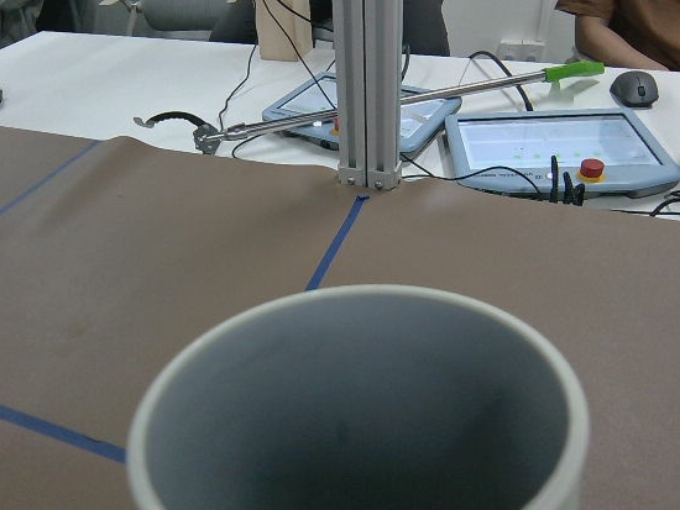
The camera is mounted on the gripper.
depth reading for point (x=223, y=57) ... 131.3 cm
depth reading for point (x=260, y=17) ... 122.5 cm
depth reading for point (x=343, y=330) ... 13.4 cm
depth reading for point (x=472, y=446) ... 13.3 cm
depth reading for point (x=420, y=506) ... 14.7 cm
depth reading for point (x=512, y=80) ... 102.6 cm
